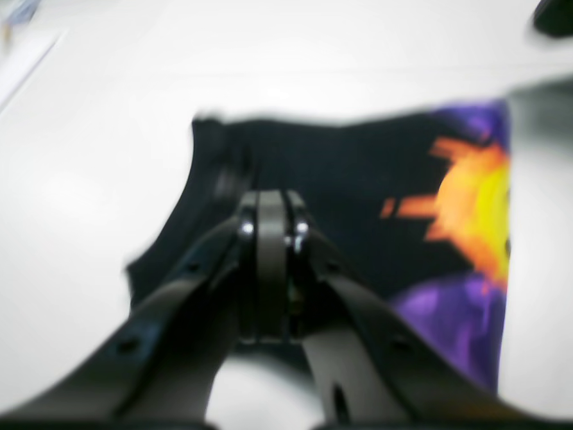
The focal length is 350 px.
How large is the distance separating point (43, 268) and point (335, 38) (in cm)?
33.9

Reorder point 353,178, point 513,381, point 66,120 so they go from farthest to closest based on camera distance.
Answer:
point 66,120 → point 353,178 → point 513,381

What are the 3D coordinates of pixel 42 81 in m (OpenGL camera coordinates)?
(-0.321, 0.176, -0.438)

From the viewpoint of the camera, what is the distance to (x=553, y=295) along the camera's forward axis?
0.202 metres

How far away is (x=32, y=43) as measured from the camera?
0.492m

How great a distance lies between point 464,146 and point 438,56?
0.093 m

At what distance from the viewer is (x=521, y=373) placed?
18.7cm

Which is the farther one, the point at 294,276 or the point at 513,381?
the point at 513,381

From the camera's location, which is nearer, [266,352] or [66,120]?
[266,352]

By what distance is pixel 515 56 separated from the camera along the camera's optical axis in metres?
0.274

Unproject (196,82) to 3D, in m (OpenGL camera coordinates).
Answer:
(-0.094, 0.137, -0.355)

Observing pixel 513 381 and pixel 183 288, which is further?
pixel 513 381

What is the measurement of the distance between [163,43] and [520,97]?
363 mm

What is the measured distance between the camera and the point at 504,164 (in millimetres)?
238

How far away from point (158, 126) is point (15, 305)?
20.5 cm

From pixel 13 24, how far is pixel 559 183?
0.748m

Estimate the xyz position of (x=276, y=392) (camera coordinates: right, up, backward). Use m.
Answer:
(-0.006, -0.110, -0.214)

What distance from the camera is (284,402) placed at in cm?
21.1

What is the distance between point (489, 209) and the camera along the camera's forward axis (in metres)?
0.227

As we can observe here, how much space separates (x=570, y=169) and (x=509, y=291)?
8.6 centimetres

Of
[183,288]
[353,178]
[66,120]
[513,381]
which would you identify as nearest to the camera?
[183,288]

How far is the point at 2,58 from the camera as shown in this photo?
1.645 ft

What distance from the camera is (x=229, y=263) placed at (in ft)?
0.293
